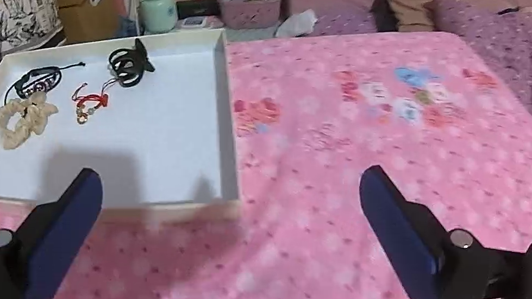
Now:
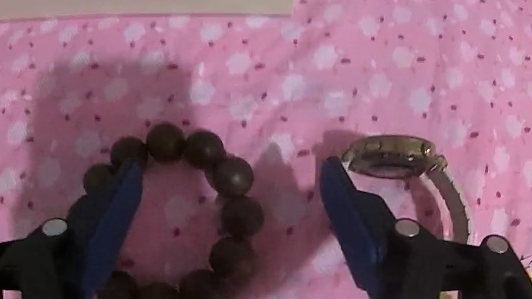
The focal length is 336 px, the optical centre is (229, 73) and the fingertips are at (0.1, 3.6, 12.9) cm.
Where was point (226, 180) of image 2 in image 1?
out of view
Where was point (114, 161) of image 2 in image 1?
out of view
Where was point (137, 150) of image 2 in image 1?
out of view
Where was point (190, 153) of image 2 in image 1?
out of view
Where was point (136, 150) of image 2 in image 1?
out of view
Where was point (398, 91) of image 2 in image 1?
[327, 272]
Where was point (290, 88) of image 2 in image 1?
[243, 283]
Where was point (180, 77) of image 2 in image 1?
[162, 279]
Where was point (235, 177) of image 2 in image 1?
out of view
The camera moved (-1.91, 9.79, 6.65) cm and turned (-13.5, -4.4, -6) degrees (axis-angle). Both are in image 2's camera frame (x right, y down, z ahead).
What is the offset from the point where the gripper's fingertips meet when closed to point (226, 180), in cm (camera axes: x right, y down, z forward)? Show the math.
Match in image 1: out of view, so can't triangulate
Depth ~ 14.5 cm
Right of the camera ~ -0.1 cm
Down from the camera ~ 4.8 cm
Offset = (right, down, depth) - fingertips = (-0.1, 4.8, 14.5) - (0.1, 3.6, 12.9) = (-0.2, 1.2, 1.6) cm
Would closing now pinch that exact spot? maybe
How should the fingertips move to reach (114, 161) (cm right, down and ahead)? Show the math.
Match in image 1: out of view, so can't triangulate
Depth ~ 15.3 cm
Right of the camera ~ -5.6 cm
Down from the camera ~ 4.3 cm
Offset = (right, down, depth) - fingertips = (-5.6, 4.3, 15.3) - (0.1, 3.6, 12.9) = (-5.7, 0.7, 2.4) cm
Would closing now pinch that exact spot? no
